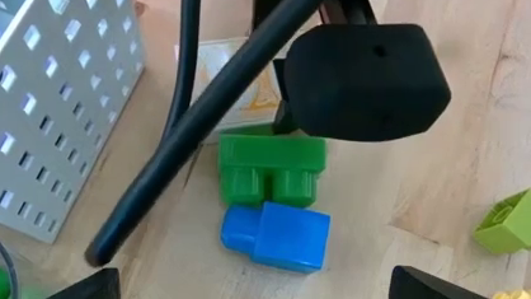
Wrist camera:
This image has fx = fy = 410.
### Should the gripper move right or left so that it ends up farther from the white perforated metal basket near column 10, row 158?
Right

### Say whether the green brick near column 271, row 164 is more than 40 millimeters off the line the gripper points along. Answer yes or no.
No

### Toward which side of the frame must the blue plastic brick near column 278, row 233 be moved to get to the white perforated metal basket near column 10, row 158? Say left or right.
Left

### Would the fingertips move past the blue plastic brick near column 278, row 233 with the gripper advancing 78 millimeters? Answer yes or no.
No

